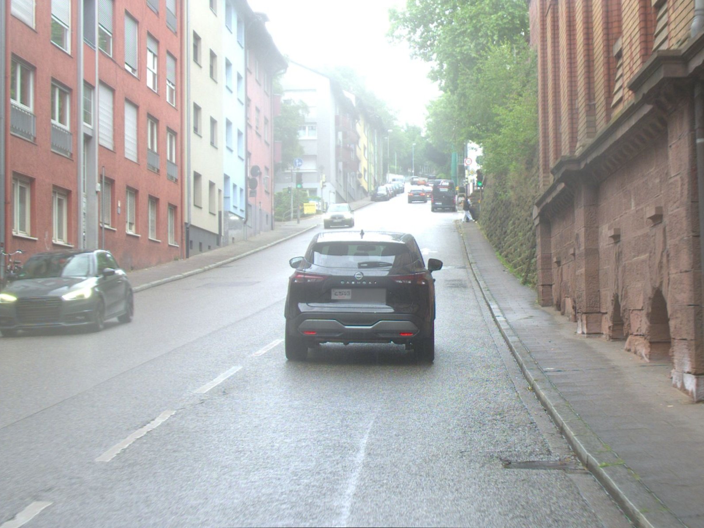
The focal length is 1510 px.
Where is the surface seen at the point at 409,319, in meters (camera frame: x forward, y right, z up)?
(17.34, 0.66, -0.63)

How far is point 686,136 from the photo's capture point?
1375cm

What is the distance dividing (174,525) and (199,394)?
21.7 feet

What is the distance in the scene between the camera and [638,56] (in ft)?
59.0

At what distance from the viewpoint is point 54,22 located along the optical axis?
37.3 metres

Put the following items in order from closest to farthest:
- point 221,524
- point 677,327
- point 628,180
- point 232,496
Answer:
point 221,524, point 232,496, point 677,327, point 628,180

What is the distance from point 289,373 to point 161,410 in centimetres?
353

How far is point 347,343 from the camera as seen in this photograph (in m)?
17.5

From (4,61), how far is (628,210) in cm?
1804

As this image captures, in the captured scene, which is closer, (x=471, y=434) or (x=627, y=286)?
(x=471, y=434)

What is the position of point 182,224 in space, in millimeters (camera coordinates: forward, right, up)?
(54661, -6159, 1423)

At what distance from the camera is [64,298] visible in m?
24.9

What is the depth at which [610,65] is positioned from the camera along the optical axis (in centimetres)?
2076

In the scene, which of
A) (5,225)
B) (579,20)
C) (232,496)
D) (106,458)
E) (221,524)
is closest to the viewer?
(221,524)

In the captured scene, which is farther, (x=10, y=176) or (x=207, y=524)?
(x=10, y=176)

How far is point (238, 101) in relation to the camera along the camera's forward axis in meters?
66.9

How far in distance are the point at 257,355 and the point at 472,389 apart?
4525 mm

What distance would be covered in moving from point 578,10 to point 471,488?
17093 millimetres

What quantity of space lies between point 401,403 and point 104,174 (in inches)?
1161

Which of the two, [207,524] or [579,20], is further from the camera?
[579,20]

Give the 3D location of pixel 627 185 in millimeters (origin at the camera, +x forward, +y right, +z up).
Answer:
(19489, 3551, 1007)

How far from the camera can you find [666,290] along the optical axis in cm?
1613

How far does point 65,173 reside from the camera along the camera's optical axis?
38.2 metres
